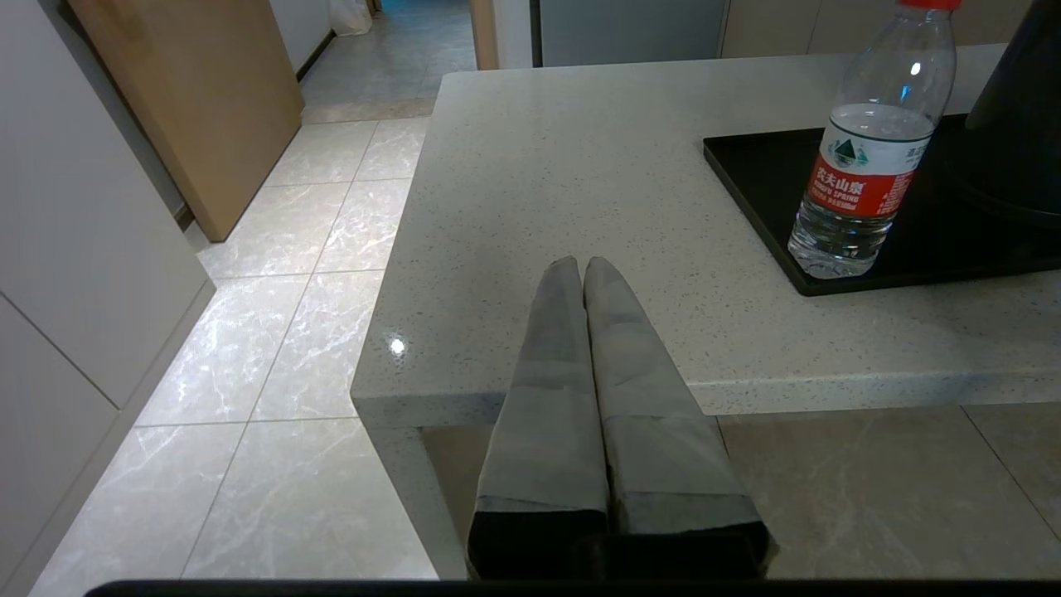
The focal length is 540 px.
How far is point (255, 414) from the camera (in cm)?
145.2
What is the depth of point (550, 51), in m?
1.949
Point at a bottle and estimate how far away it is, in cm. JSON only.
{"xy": [865, 167], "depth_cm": 37.9}
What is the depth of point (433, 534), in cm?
50.7
